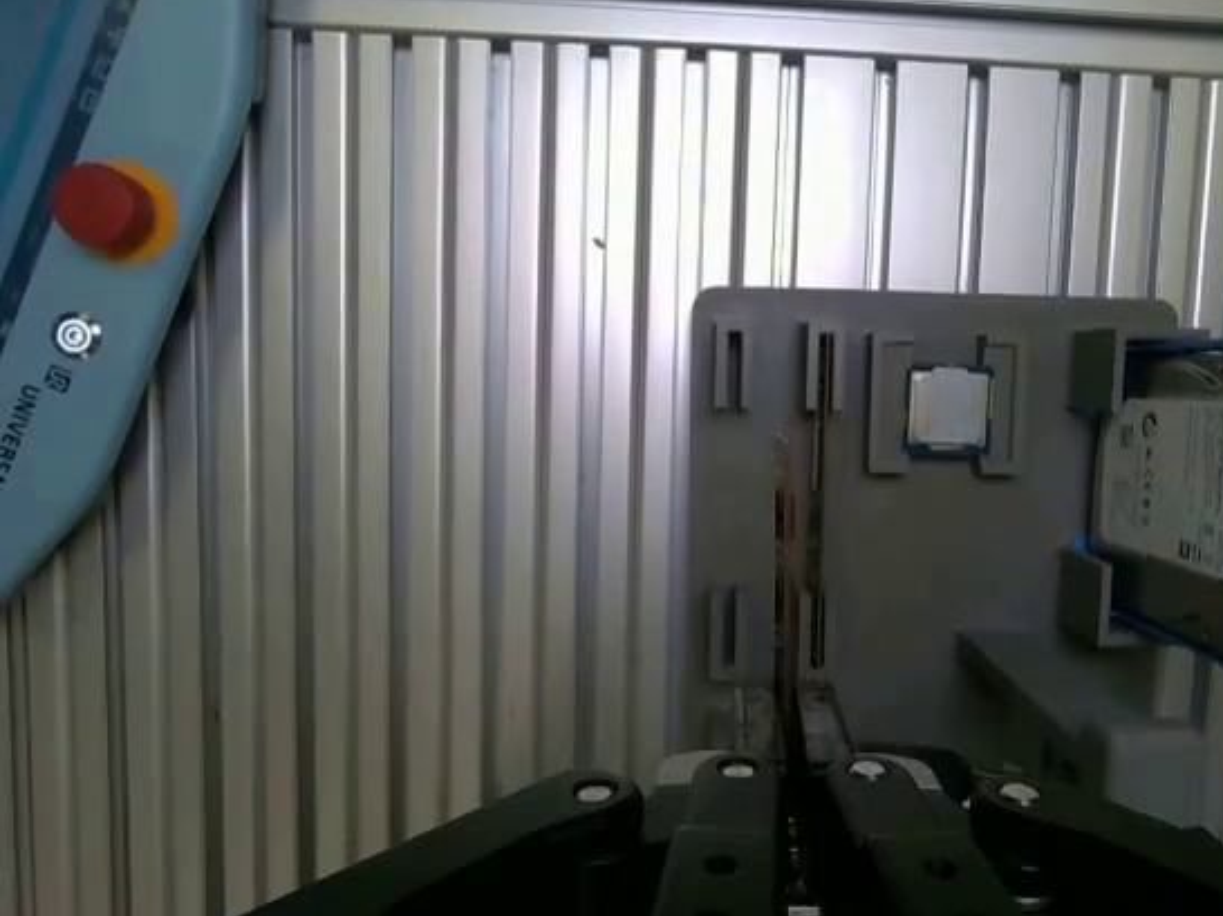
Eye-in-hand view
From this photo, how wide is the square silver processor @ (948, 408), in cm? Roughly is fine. 3cm
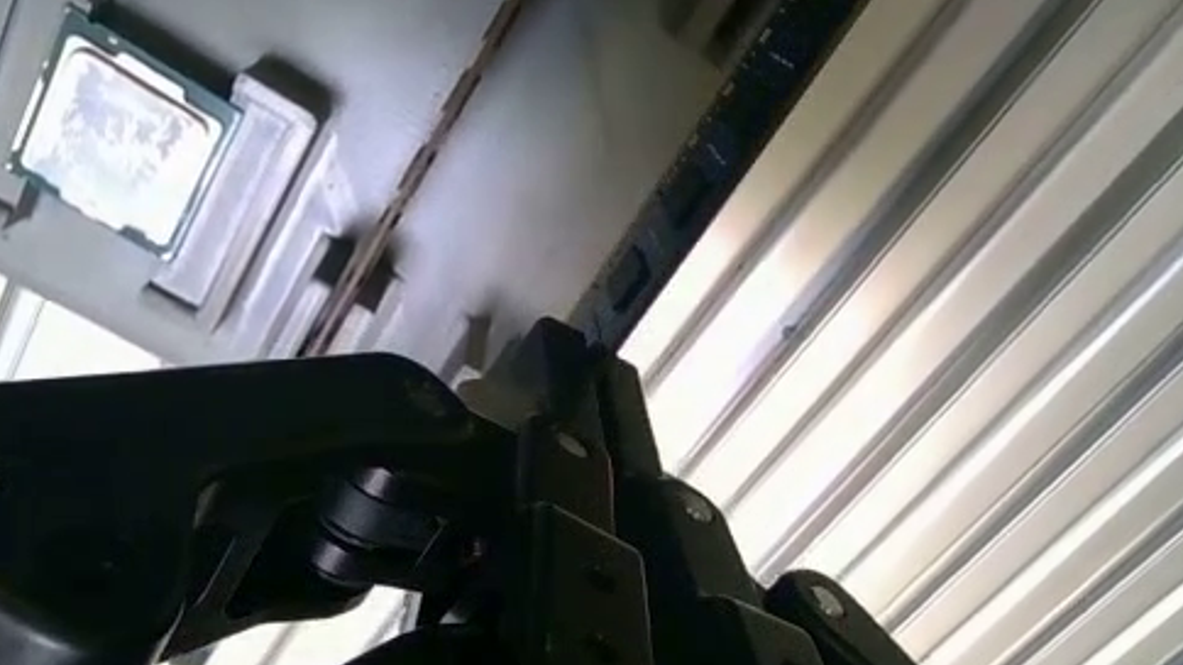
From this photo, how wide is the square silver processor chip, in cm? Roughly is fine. 4cm
